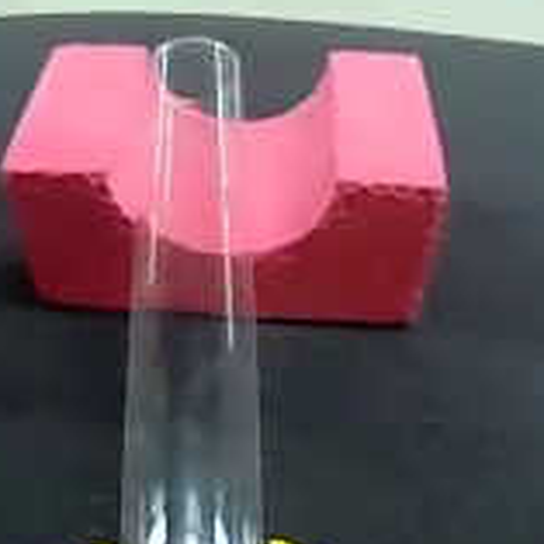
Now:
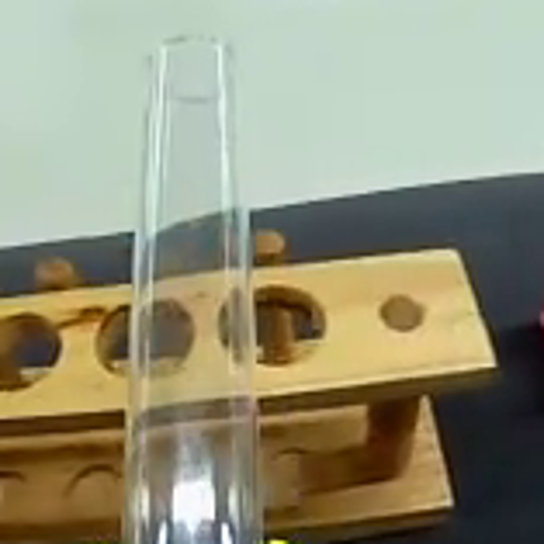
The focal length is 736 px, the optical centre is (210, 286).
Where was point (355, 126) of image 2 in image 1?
hidden
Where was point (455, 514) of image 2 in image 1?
out of view
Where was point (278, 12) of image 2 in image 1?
out of view
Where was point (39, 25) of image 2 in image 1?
out of view
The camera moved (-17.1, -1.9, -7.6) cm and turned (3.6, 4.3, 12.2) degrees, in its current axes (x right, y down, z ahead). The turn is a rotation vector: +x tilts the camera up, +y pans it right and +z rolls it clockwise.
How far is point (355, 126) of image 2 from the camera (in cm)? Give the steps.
In image 1: hidden, so can't triangulate
Depth ≈ 167.6 cm
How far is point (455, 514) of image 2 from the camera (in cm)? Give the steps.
In image 1: out of view, so can't triangulate
Depth ≈ 20.9 cm
